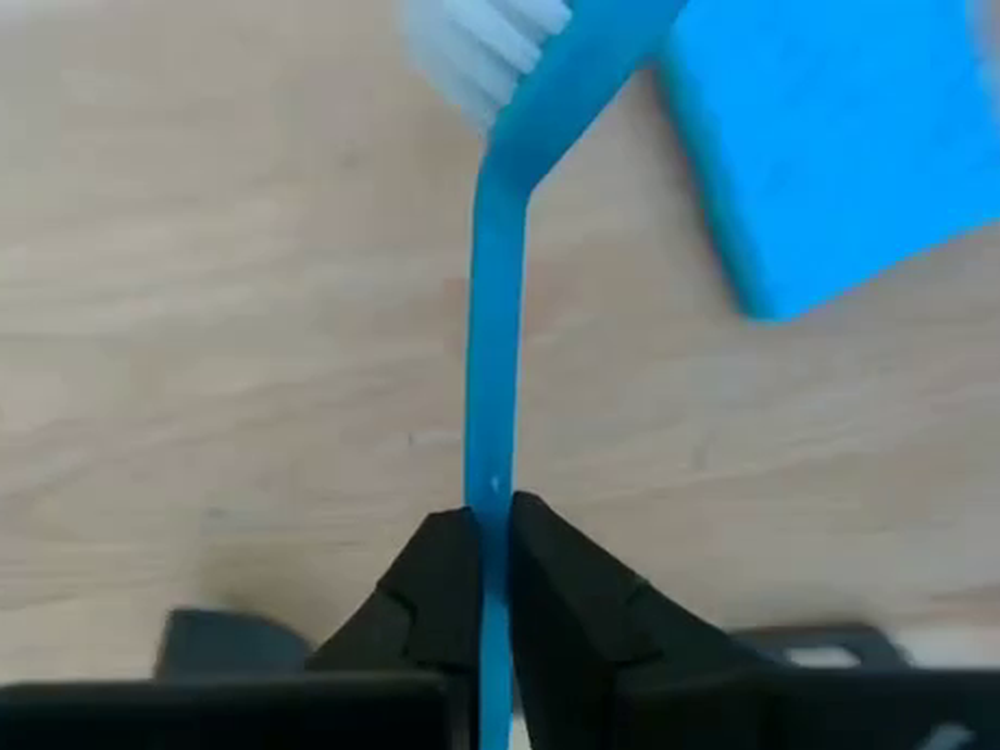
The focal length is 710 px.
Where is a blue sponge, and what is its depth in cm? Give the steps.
Position in the image: (827, 90)
Endpoints: (699, 174), (989, 75)
Apparent size = sqrt((989 - 699)^2 + (174 - 75)^2) = 306 px
Actual size: about 6.2 cm
Distance = focal length * actual size / apparent size = 710 * 6.2 / 306 = 14.4 cm
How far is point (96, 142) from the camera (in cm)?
16.4
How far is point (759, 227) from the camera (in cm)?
15.6
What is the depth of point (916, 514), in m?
0.189
